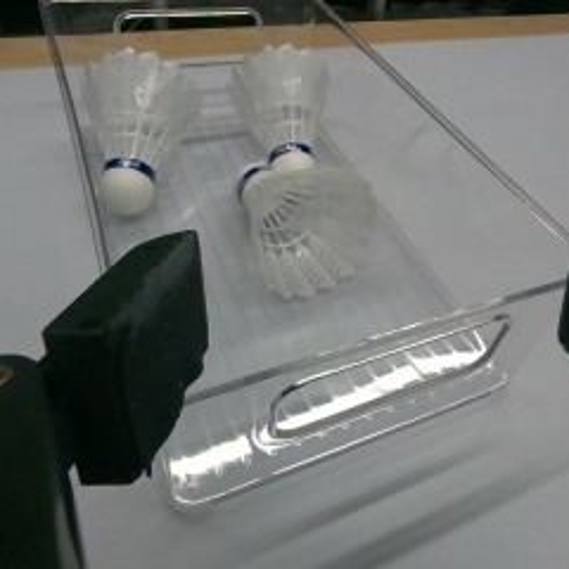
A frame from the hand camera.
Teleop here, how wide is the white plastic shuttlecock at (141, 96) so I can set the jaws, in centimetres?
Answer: I'd estimate 5.1 centimetres.
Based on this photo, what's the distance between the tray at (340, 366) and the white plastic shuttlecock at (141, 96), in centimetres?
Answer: ~20.0 centimetres
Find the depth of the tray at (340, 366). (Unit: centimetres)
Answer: 14.3 centimetres.
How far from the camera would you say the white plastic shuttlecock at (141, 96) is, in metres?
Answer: Roughly 0.264 metres from the viewpoint.
